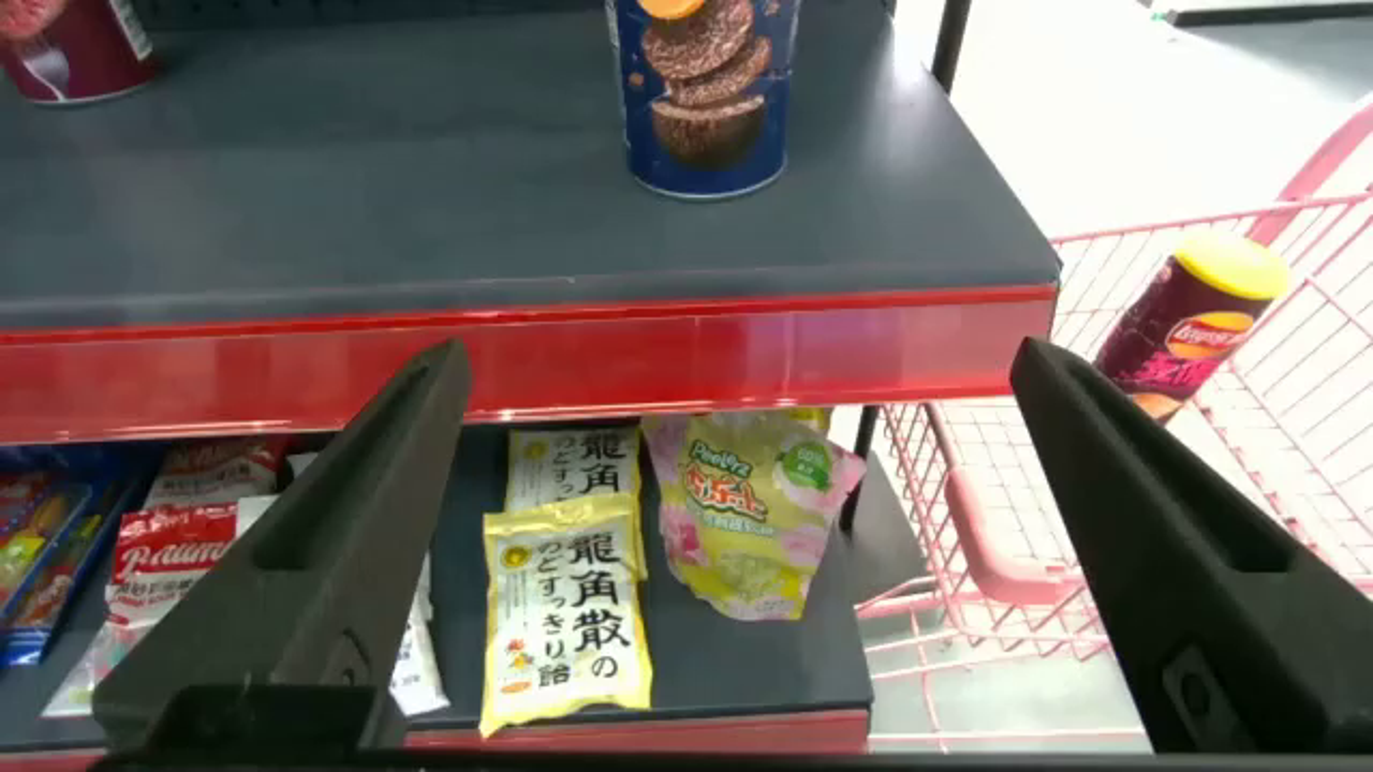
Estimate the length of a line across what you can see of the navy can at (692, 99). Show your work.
Physical size ≈ 6.1 cm
Edges: (623, 99), (788, 99)
Size in the image = 788 - 623 = 165 px
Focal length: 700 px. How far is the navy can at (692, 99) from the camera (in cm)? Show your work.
Distance = focal length * physical size / size in the image = 700 * 6.1 / 165 = 25.9 cm
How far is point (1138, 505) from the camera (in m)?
0.088
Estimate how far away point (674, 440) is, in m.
0.529
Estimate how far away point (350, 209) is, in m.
0.274
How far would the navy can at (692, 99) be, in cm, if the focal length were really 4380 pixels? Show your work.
Distance = focal length * physical size / size in the image = 4380 * 6.1 / 165 = 161.9 cm
